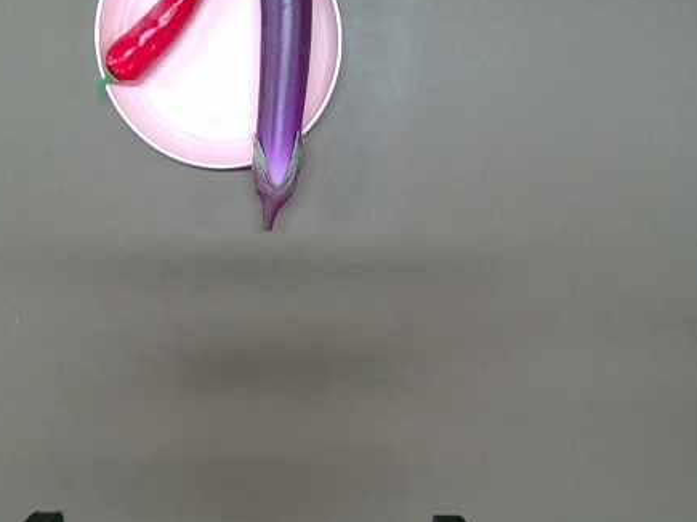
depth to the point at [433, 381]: 59 centimetres
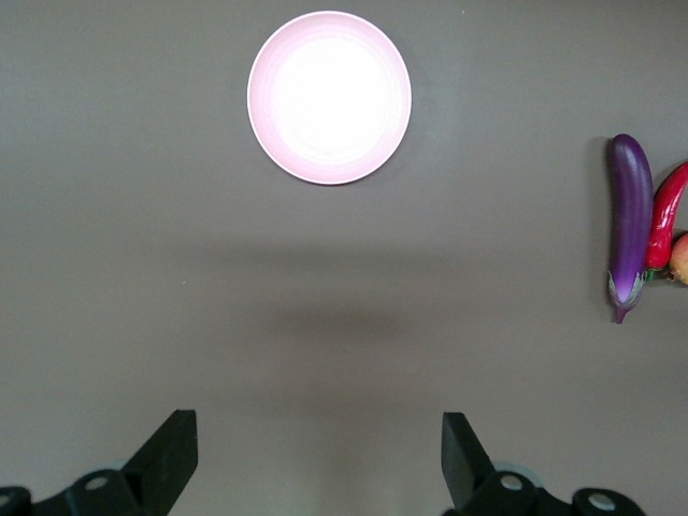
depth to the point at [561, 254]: 56 centimetres
